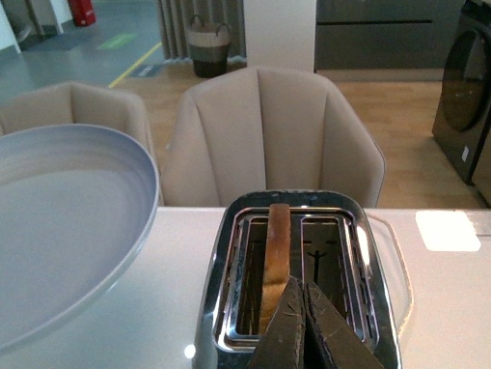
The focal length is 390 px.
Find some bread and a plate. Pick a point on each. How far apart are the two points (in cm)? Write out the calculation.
Bread: pixel (276, 270), depth ≈ 30.1 cm
Plate: pixel (60, 199), depth ≈ 30.4 cm
Difference in the image plane ≈ 18.1 cm
Depth difference = 30.4 - 30.1 = 0.3 cm
Total distance = √(difference in the image plane² + depth difference²) = √(18.1² + 0.3²) = 18.1 cm
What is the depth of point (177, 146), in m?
0.82
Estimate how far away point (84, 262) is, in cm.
25.8
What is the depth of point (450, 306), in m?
0.54
